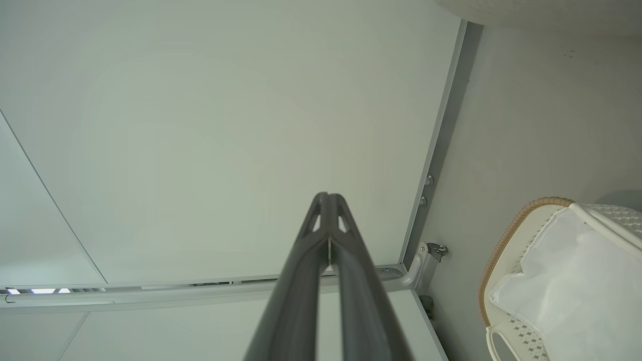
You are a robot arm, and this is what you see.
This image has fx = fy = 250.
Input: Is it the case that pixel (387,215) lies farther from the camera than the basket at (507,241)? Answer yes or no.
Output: Yes
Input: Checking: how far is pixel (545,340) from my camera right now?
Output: ~44.2 centimetres
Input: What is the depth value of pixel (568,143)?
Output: ~46.4 centimetres
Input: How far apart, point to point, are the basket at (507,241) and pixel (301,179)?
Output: ~58.6 centimetres
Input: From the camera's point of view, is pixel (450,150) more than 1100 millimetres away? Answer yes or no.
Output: No
